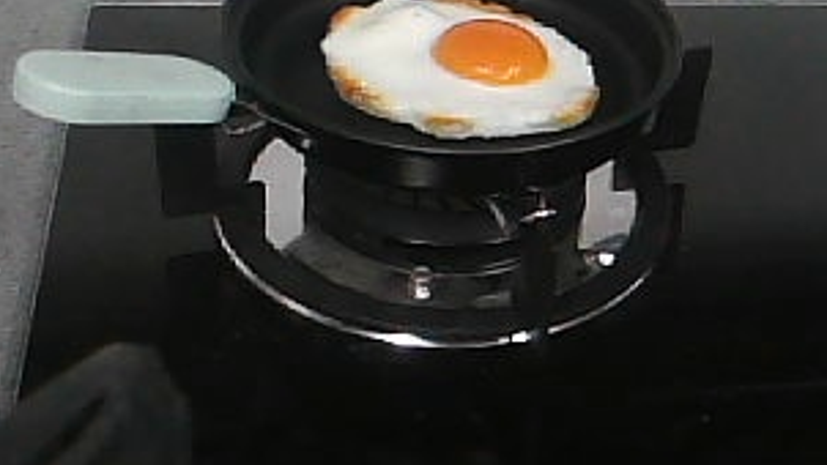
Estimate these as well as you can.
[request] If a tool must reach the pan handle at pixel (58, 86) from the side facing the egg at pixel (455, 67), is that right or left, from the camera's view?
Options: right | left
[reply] right
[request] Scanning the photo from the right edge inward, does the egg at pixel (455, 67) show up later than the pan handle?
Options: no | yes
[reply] no
